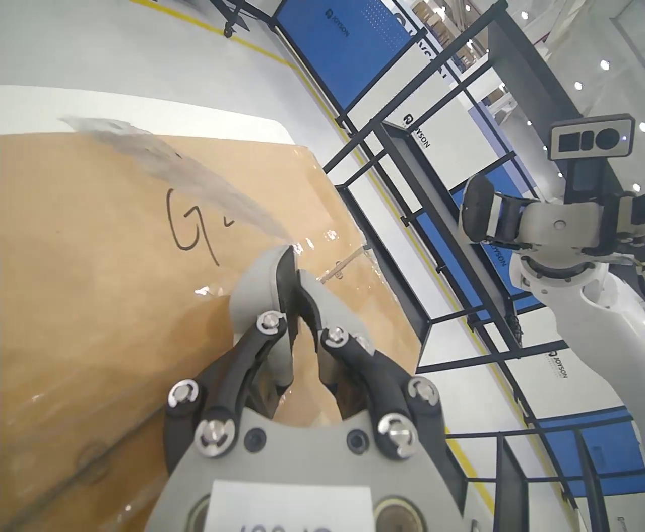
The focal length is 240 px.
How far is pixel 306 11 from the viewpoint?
2517 millimetres

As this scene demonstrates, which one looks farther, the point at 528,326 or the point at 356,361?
the point at 528,326

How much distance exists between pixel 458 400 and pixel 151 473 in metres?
2.529

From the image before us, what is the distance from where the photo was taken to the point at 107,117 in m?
0.279

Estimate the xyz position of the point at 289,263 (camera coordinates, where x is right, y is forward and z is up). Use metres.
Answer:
(-0.009, 0.123, 0.004)

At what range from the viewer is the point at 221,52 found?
1.816 meters

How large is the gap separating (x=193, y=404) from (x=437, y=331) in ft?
8.456

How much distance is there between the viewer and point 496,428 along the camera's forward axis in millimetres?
2148

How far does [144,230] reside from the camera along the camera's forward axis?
0.105 meters

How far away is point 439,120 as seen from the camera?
2.310 metres

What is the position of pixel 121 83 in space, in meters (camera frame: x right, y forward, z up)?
(-0.908, 1.086, 0.908)

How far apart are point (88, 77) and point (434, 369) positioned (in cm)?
188.2

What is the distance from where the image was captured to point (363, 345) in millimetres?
86

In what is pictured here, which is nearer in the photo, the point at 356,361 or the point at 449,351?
the point at 356,361

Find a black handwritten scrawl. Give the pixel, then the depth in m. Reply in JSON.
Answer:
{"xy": [191, 221], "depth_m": 0.123}

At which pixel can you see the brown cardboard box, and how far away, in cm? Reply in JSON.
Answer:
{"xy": [100, 251], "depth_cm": 9.0}

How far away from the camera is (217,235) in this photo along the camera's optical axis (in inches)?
5.14

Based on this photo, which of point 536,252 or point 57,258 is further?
point 536,252

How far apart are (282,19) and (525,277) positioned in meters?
3.899
